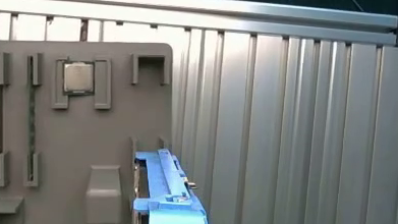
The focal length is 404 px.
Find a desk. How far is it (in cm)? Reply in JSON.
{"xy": [300, 158], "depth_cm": 48.5}
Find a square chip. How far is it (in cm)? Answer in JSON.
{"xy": [78, 76], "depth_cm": 44.6}
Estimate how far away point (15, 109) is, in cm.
45.0
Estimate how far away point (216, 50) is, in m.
0.48
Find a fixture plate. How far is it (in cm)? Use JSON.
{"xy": [81, 138], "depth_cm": 45.7}
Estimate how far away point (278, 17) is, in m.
0.48
